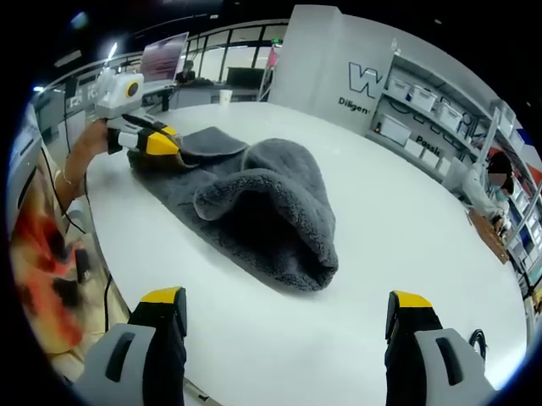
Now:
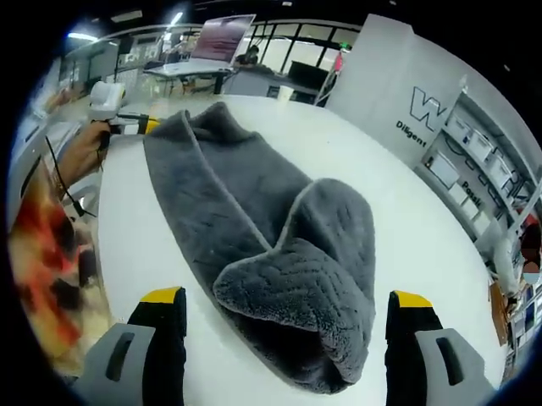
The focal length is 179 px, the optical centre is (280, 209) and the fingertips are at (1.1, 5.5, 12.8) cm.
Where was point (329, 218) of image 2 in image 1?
[275, 161]
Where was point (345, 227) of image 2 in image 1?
[290, 167]
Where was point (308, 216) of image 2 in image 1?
[257, 160]
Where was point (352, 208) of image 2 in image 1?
[293, 153]
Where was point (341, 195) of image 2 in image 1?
[282, 146]
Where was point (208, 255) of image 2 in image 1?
[188, 197]
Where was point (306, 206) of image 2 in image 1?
[253, 155]
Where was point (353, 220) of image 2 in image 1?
[295, 160]
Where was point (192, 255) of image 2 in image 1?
[175, 202]
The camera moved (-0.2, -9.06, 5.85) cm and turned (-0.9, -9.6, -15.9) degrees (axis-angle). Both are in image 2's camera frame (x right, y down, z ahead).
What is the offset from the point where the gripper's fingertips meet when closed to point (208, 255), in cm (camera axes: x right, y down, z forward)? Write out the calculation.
Same point in image 1: (188, 197)
Lens distortion: too large to triangulate
Estimated depth: about 16.9 cm
Right of the camera: about -7.3 cm
Down from the camera: about 4.6 cm
From the fingertips = (right, down, depth) - fingertips = (-7.3, 4.6, 16.9) - (1.1, 5.5, 12.8) = (-8.4, -0.9, 4.1) cm
Between the fingers? no
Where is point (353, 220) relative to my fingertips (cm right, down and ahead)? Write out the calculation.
Same point in image 1: (295, 160)
Lens distortion: small
Corrected for the turn = (295, 160) rotated by (0.9, 9.6, 15.9) degrees = (340, 166)
Parallax in y = 166 - 220 = -54 px
Pixels from centre = 166 - 209 = -43 px
Depth = (focal length * move down - pixels from centre * move ahead) / parallax = (179 * (-9.06) - (-43) * 5.85) / (-54) = (-1621.74 - (-251.55)) / (-54) = -1370.19 / (-54) = 25.4 cm
Right of the camera: about 11.1 cm
Down from the camera: about 1.6 cm
From the fingertips = (right, down, depth) - fingertips = (11.1, 1.6, 25.4) - (1.1, 5.5, 12.8) = (10.0, -3.9, 12.6) cm
Between the fingers? no
